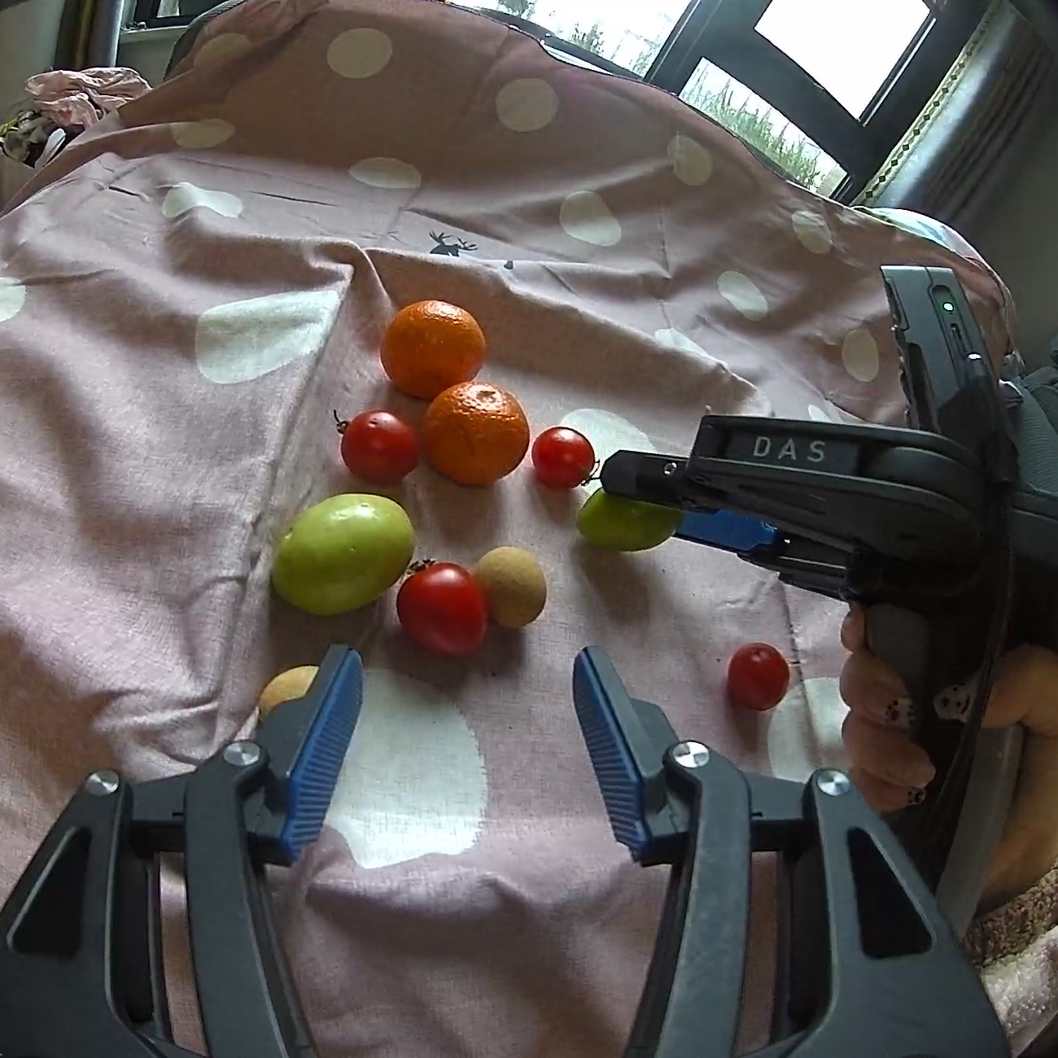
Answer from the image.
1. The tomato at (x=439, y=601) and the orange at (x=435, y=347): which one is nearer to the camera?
The tomato
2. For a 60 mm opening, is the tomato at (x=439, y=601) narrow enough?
Yes
